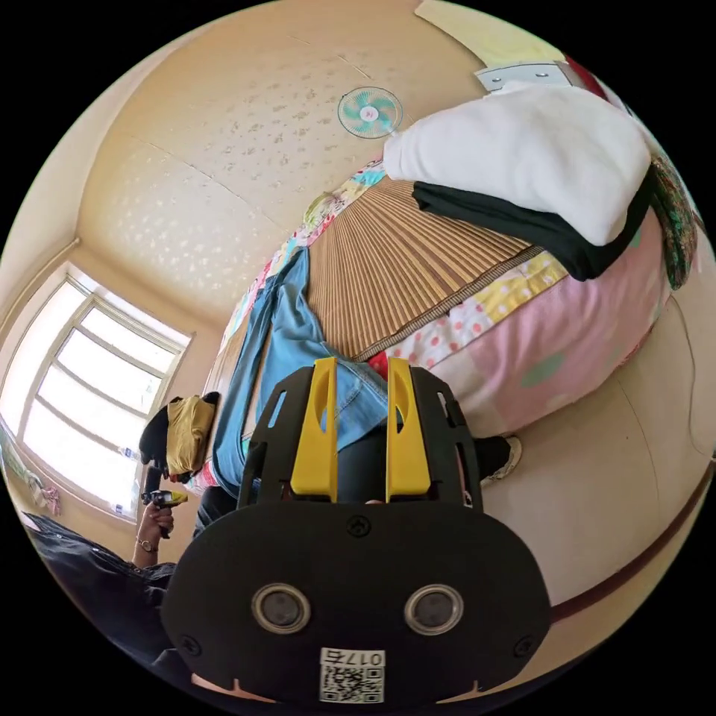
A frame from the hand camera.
How far from the camera would you say the surface at column 233, row 428 is?
47.6 cm
From the camera's point of view, is the surface at column 284, row 301 or the surface at column 245, row 212 farther away?
the surface at column 245, row 212
How far is the surface at column 187, row 260 from where the picture was taken?
142.5 cm
I want to know how far the surface at column 385, row 202 is from the surface at column 245, row 212.
144.0 cm
Could you work out the distance between the surface at column 284, row 301 and the surface at column 233, row 428?
41.0 cm
From the camera, how far is the surface at column 171, row 361?
168.9 cm
